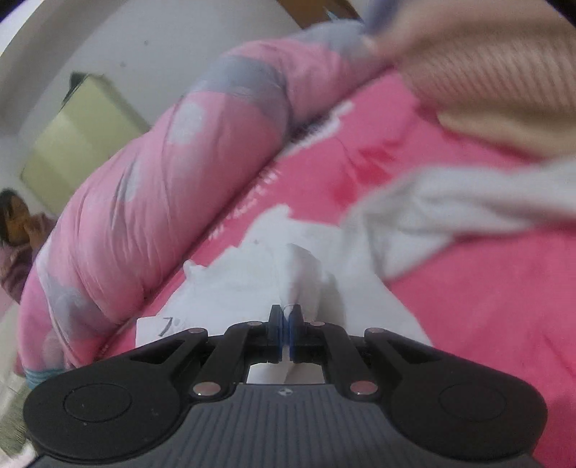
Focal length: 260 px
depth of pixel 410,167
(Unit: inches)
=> The depth is 9.8 in.
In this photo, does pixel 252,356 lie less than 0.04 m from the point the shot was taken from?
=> No.
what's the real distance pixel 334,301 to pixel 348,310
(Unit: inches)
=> Around 0.4 in.
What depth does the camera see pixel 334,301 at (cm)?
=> It's roughly 16.1 cm from the lens.
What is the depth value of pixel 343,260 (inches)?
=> Approximately 7.8 in.
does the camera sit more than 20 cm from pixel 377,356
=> No.
